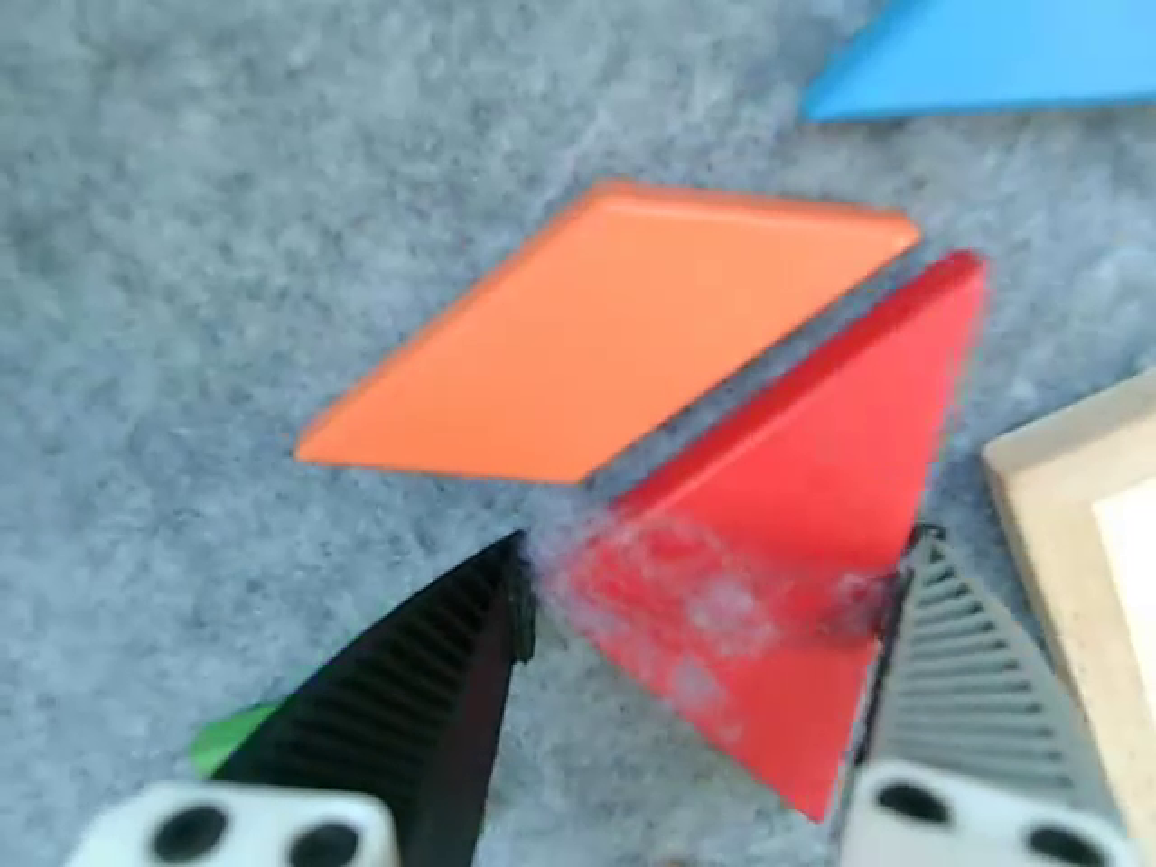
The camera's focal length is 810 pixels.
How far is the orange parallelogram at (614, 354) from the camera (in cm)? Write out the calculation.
True span: about 2.5 cm
Edge pixels: (532, 238), (663, 423)
Apparent span = sqrt((663 - 532)^2 + (423 - 238)^2) = 227 px
Distance from the camera = focal length * true span / apparent span = 810 * 2.5 / 227 = 8.9 cm
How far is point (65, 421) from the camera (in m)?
0.104
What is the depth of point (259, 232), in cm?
9.3
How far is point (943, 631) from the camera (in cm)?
9.8
